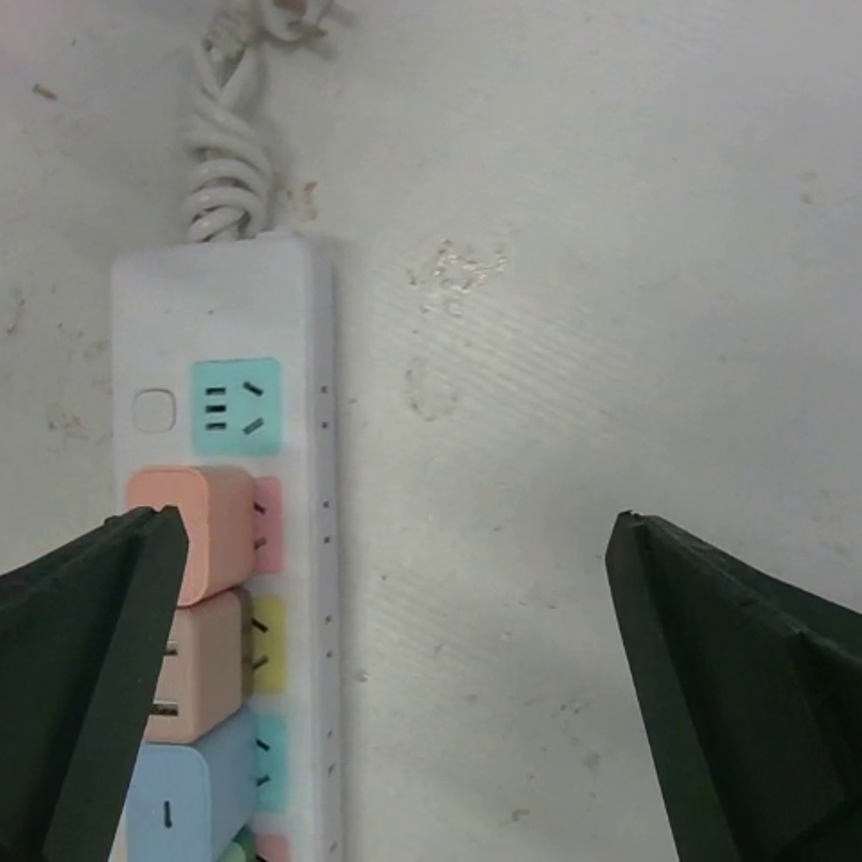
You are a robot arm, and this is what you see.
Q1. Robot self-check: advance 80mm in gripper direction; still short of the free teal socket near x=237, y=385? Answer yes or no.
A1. Yes

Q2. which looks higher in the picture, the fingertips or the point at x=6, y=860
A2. In the picture, the fingertips appear higher than the point at x=6, y=860.

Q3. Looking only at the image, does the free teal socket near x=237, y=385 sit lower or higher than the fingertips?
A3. The free teal socket near x=237, y=385 is higher in the image.

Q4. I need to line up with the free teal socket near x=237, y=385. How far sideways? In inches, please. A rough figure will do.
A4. My estimate is 2in left.

